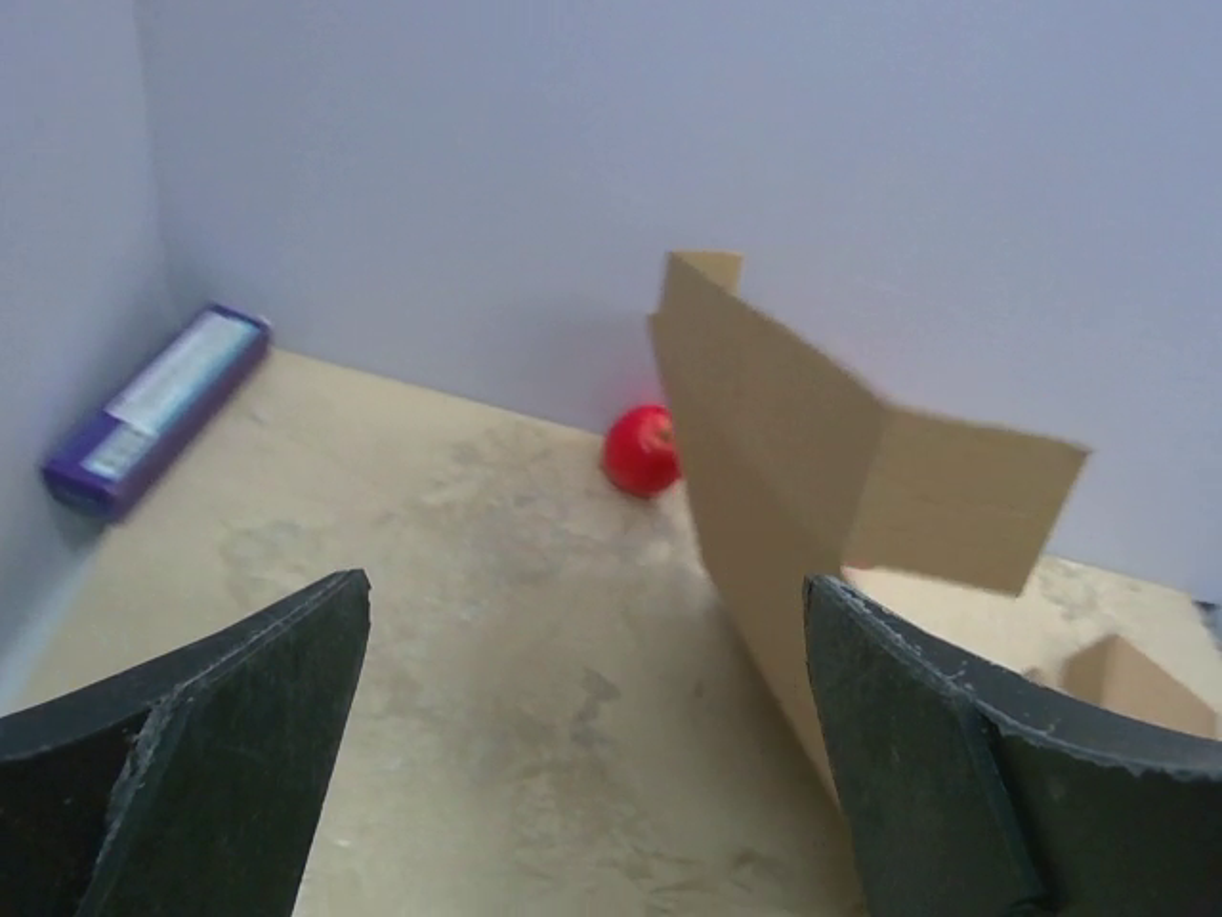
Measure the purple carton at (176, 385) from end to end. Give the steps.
Actual size ≈ 18.7 cm
Endpoints: (69, 505), (242, 313)
Size in pixels = √((242 - 69)² + (505 - 313)²) = 258 px
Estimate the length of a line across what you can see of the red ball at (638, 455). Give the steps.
Actual size ≈ 7.6 cm
Endpoints: (631, 411), (646, 498)
Size in pixels = √((646 - 631)² + (498 - 411)²) = 88 px
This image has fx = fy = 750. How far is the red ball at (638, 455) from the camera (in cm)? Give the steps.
Distance from the camera = focal length × actual size / size in pixels = 750 × 7.6 / 88 = 64.8 cm
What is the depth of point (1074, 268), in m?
0.550
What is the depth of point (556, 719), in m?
0.524
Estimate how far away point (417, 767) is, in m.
0.472
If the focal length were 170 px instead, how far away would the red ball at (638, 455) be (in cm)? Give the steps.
Distance from the camera = focal length × actual size / size in pixels = 170 × 7.6 / 88 = 14.7 cm
